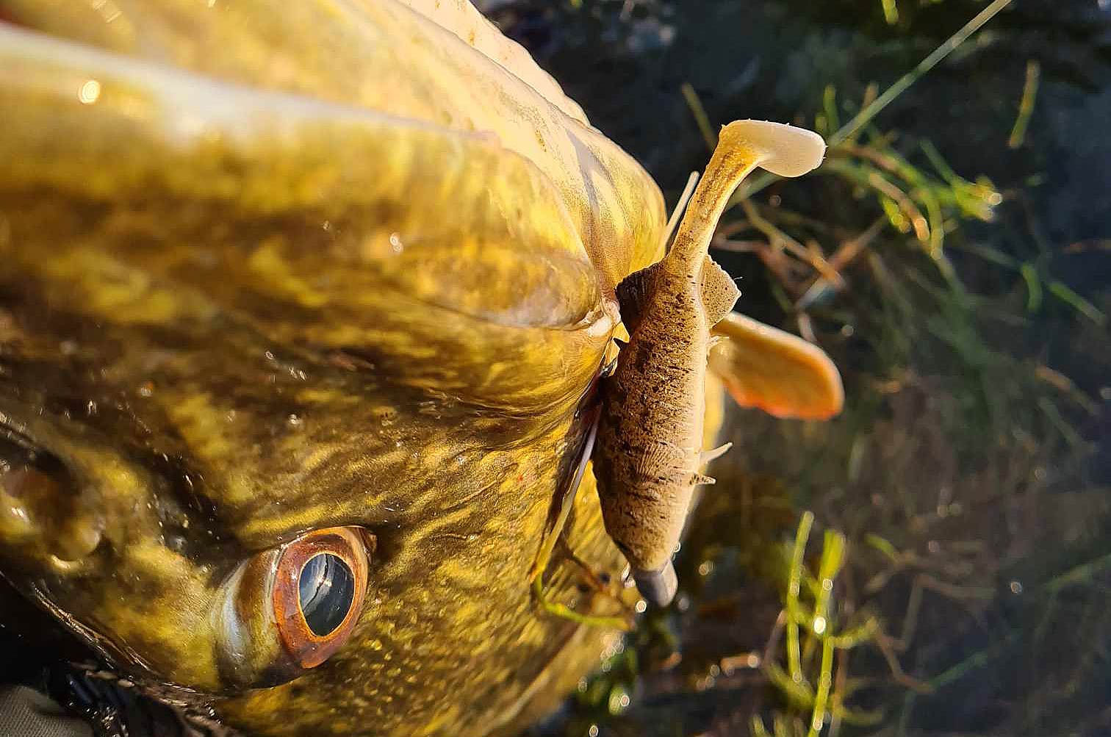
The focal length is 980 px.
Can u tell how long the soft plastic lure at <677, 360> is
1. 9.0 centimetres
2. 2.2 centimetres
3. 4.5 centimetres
1.
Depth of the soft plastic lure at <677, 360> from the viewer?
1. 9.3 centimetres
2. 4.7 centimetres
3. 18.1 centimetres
3.
